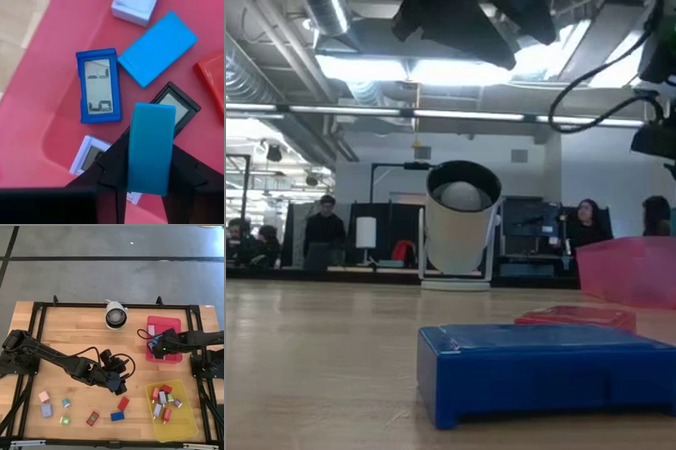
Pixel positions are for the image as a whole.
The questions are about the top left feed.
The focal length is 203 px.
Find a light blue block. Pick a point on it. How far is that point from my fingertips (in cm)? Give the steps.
Where the fingertips would meet: at (144, 145), depth ≈ 10.9 cm
Light blue block: at (157, 47), depth ≈ 16.8 cm
Forward = object depth - fingertip depth = 16.8 - 10.9 = 5.9 cm
Right of the fingertips ≈ 1.7 cm
Down from the fingertips ≈ -7.1 cm
Straight-line distance = √(forward² + right² + down²) = √(5.9² + 1.7² + (-7.1)²) = 9.4 cm
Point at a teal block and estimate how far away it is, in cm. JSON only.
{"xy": [150, 146], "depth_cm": 7.7}
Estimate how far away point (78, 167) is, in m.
0.17
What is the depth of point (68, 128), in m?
0.19
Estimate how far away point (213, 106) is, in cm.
17.9
